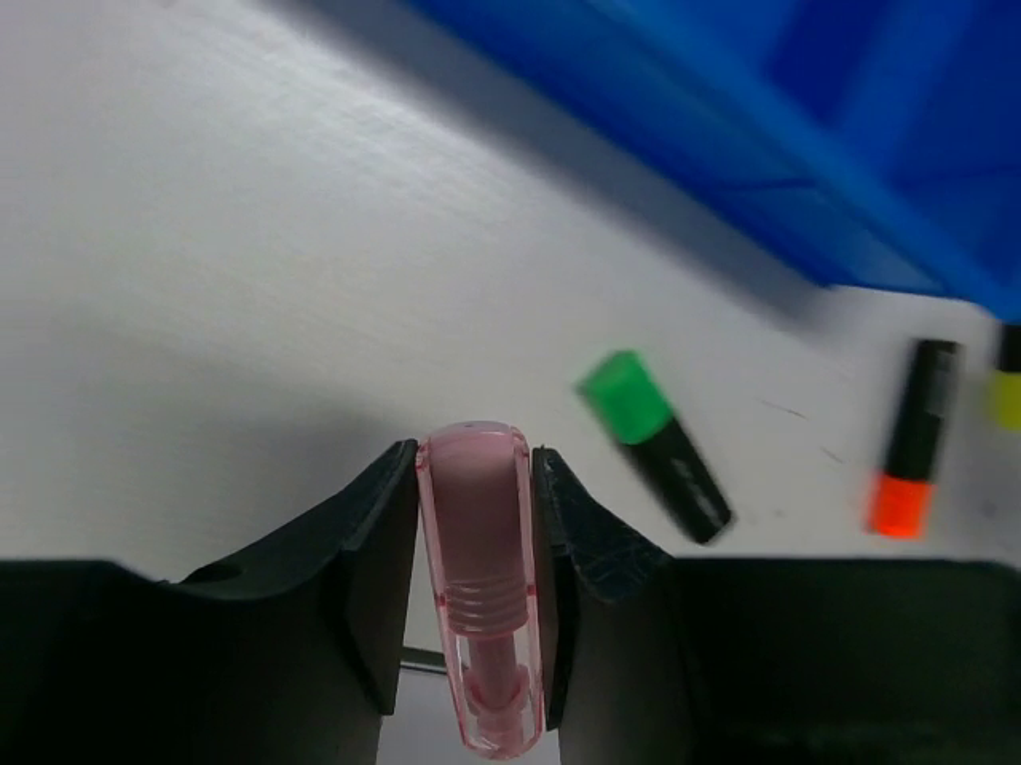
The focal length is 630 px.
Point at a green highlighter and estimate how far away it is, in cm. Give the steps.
Pixel: (618, 389)
Edge pixels: (635, 466), (683, 431)
Size in the image = sqrt((683 - 635)**2 + (466 - 431)**2) = 59 px
True size ~ 2.5 cm
Distance = focal length * true size / size in the image = 630 * 2.5 / 59 = 26.7 cm
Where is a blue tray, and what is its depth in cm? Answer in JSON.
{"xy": [849, 128], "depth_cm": 26.9}
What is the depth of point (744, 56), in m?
0.245
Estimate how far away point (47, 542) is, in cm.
21.6
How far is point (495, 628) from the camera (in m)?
0.143
